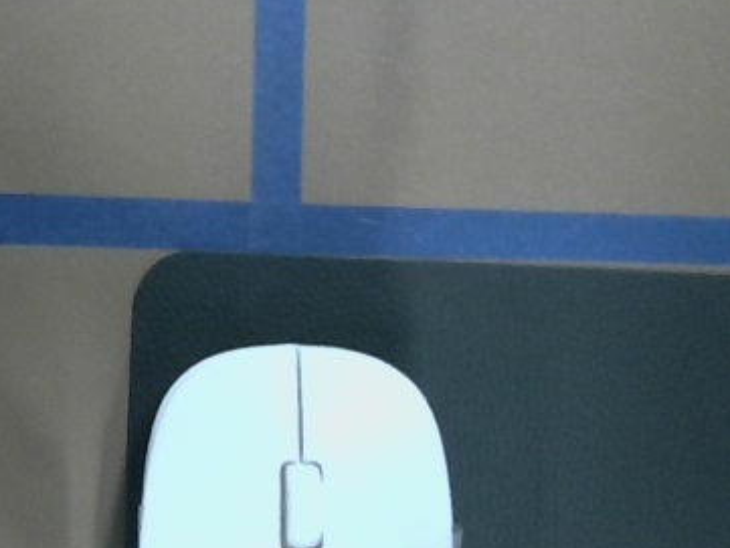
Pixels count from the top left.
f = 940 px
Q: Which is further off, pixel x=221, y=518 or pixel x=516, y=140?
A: pixel x=516, y=140
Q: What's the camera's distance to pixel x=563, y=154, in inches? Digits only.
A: 7.7
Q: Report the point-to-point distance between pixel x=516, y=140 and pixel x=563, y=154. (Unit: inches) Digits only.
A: 0.4
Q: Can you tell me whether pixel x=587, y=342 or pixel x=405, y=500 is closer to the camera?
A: pixel x=405, y=500
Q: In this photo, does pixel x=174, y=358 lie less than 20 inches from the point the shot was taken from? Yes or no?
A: Yes
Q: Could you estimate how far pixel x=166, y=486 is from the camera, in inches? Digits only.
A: 6.5
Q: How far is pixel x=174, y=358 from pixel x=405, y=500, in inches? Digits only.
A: 2.1
